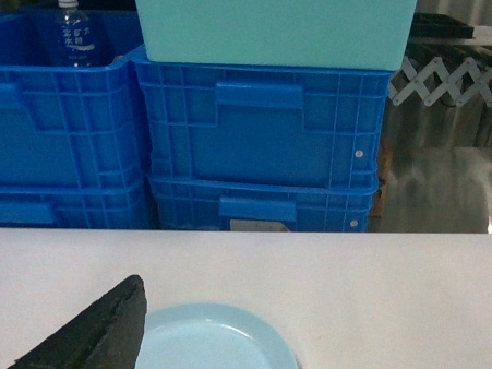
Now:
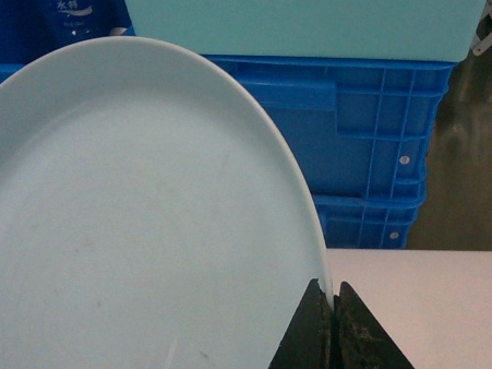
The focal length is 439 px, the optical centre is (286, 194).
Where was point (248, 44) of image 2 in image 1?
[233, 54]
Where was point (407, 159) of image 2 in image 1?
[361, 153]
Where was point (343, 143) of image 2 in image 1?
[308, 139]
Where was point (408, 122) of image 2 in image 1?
[360, 121]
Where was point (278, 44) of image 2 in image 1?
[257, 55]
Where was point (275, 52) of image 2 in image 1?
[255, 62]
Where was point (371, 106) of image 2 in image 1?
[330, 106]
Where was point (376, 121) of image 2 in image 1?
[335, 119]
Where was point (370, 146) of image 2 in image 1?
[331, 142]
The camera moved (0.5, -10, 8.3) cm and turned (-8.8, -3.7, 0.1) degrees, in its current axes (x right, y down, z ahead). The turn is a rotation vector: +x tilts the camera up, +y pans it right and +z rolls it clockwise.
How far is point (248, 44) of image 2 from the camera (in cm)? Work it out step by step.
Match in image 1: (233, 54)
Lens distortion: small
With the camera's turn undone = (233, 54) rotated by (8.8, 3.7, -0.1) degrees = (259, -24)
Disparity in y = -24 - 44 = -68 px
Pixels from centre = -24 - 194 = -218 px
Depth = (focal length * move down - pixels from centre * move ahead) / disparity = (439 * (-10) - (-218) * 8.3) / (-68) = (-4390 - (-1809.4)) / (-68) = -2580.6 / (-68) = 37.9 cm
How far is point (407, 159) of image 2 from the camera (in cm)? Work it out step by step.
Match in image 1: (361, 153)
Lens distortion: small
With the camera's turn undone = (361, 153) rotated by (8.8, 3.7, -0.1) degrees = (393, 82)
Disparity in y = 82 - 159 = -77 px
Pixels from centre = 82 - 194 = -112 px
Depth = (focal length * move down - pixels from centre * move ahead) / disparity = (439 * (-10) - (-112) * 8.3) / (-77) = (-4390 - (-929.6)) / (-77) = -3460.4 / (-77) = 44.9 cm
